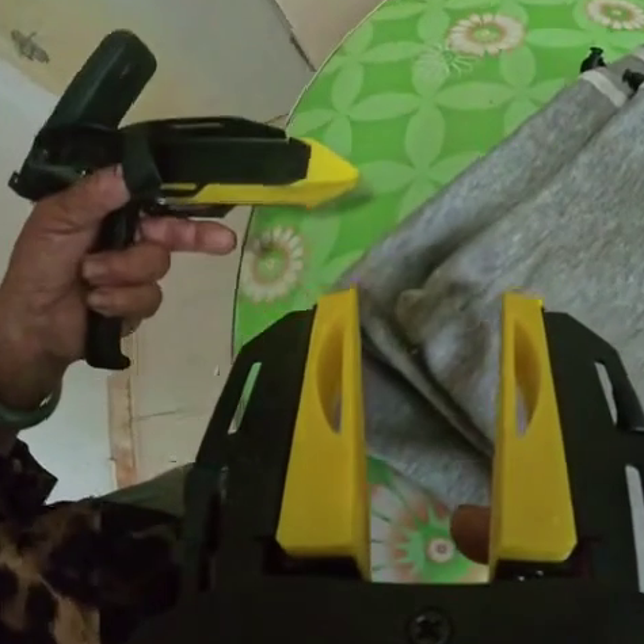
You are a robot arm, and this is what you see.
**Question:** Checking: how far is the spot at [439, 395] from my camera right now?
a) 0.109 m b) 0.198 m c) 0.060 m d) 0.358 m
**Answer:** b

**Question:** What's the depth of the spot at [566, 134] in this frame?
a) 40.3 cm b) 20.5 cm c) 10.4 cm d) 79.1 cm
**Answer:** b

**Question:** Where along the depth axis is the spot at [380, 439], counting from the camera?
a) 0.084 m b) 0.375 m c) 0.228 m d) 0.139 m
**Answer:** c

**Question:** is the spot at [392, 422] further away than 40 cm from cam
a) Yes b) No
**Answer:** b

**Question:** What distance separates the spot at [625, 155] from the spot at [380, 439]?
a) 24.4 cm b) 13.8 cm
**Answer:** a

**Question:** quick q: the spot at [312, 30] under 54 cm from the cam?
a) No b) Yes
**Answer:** a

